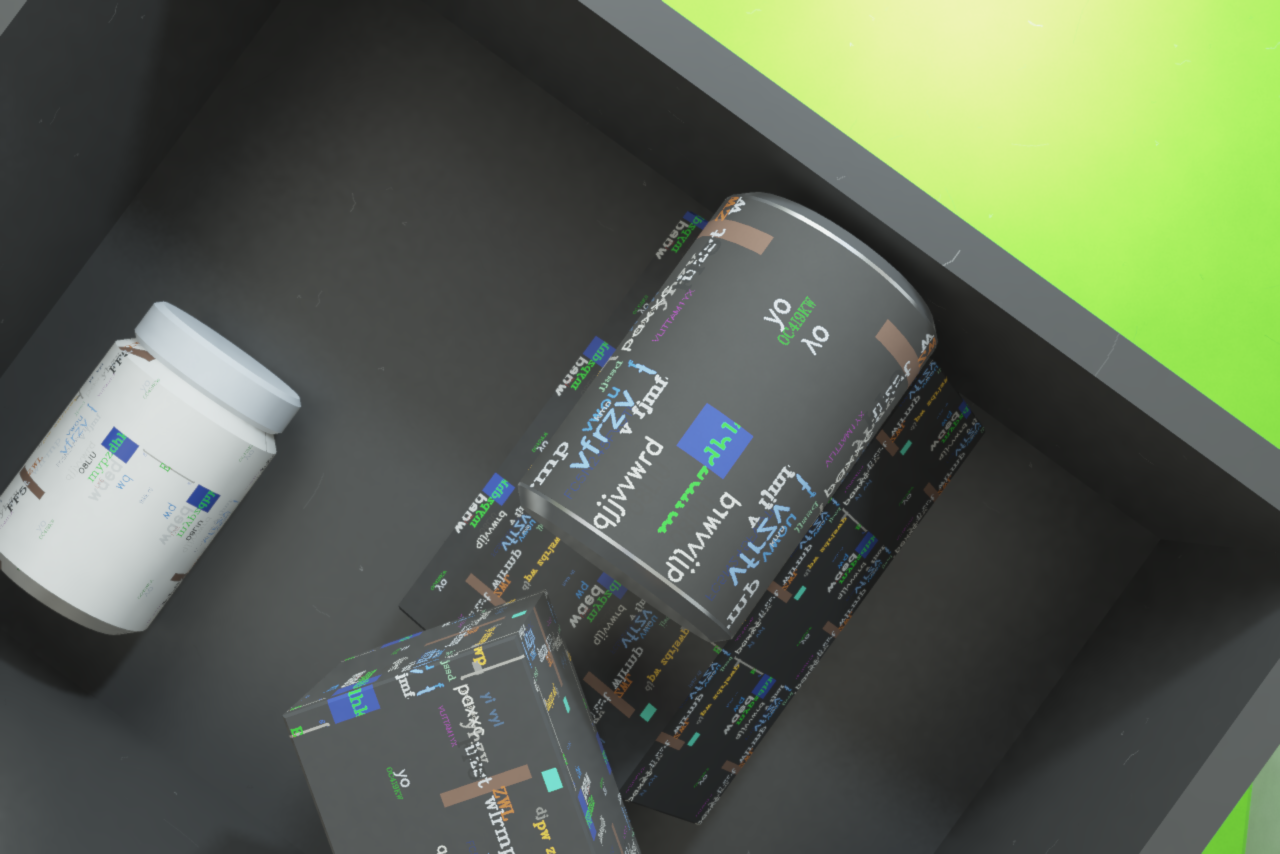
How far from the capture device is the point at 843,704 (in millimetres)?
627

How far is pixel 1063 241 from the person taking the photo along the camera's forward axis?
2.087 ft

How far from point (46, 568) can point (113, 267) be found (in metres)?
0.124

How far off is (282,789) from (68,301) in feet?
0.633

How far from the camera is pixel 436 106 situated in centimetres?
63.4

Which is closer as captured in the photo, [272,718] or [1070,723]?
[1070,723]

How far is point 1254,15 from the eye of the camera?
0.639m

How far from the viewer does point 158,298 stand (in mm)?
631

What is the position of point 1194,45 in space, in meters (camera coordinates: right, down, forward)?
(0.203, -0.140, 0.638)

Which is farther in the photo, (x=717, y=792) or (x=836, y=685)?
(x=836, y=685)

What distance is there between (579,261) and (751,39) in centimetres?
10.4

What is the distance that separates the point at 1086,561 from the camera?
0.629 meters

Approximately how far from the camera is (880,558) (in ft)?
1.868

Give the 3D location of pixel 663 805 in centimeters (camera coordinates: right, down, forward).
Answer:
(0.7, 11.9, 54.5)

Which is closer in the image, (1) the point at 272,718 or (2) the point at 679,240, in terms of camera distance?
(2) the point at 679,240

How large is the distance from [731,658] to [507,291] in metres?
0.176

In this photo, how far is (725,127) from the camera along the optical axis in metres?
0.488

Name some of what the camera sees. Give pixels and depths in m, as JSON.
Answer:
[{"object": "can", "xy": [732, 411], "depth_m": 0.459}]
